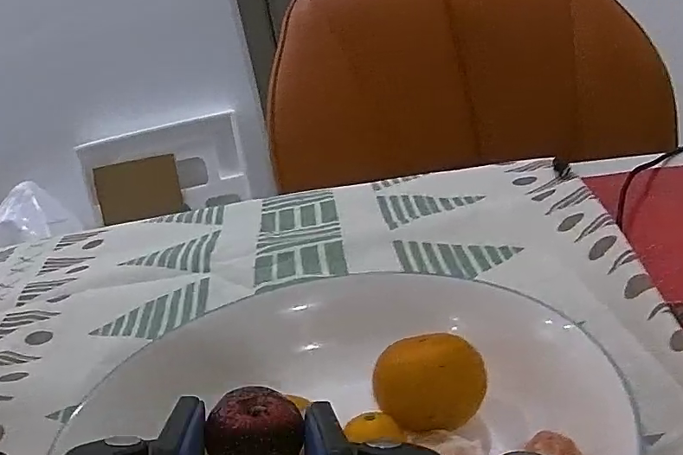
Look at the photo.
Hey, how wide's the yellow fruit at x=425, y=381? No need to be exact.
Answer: 4 centimeters.
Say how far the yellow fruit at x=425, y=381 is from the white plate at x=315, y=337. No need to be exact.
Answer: 7 centimeters.
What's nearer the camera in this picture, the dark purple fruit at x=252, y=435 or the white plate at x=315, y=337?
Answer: The dark purple fruit.
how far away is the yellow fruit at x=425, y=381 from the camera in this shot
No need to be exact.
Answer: 22 centimeters.
